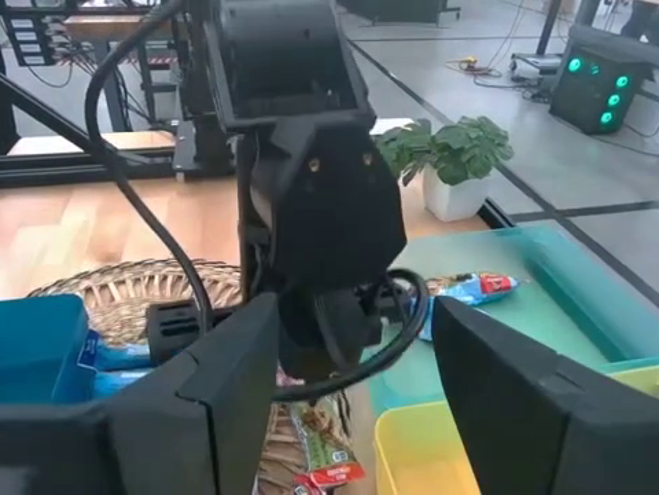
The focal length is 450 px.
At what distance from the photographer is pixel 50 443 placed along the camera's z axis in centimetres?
3.3

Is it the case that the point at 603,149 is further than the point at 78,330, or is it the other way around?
the point at 603,149

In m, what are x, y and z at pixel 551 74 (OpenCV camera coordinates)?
(1.949, -1.518, 3.951)

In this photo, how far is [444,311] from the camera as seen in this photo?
0.327 feet

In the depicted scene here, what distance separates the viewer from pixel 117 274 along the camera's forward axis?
483 mm

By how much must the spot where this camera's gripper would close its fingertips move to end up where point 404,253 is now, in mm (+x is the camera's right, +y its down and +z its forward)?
(73, -12, 372)

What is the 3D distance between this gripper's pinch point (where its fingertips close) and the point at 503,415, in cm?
4.2

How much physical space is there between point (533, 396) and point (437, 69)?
4698 mm

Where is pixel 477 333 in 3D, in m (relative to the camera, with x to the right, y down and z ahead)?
(0.028, 0.016, 0.084)

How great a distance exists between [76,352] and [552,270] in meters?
0.476

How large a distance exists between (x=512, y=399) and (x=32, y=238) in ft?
2.050

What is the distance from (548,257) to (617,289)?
0.300 ft

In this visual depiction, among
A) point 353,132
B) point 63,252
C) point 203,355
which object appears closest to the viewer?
point 203,355

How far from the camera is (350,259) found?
0.203 meters

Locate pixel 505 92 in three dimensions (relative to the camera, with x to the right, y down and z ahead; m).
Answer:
(1.550, -1.361, 3.947)

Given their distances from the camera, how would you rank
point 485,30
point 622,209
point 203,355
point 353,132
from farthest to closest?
point 485,30 > point 622,209 > point 353,132 > point 203,355

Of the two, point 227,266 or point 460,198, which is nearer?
point 227,266

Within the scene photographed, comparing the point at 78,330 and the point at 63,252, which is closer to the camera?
the point at 78,330

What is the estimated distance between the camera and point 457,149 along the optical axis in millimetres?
537

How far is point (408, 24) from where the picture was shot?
5.414 meters

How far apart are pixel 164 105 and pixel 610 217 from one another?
8.580 ft

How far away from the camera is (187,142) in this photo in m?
0.714

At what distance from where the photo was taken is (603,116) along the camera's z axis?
317.7cm

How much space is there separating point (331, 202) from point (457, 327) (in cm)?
10.9

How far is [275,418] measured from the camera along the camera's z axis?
0.361 m

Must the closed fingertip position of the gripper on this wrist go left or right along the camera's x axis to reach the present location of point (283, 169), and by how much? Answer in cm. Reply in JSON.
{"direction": "left", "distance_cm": 2.6}

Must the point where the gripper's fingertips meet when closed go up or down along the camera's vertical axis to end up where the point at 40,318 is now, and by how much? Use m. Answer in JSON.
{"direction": "down", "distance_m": 0.041}
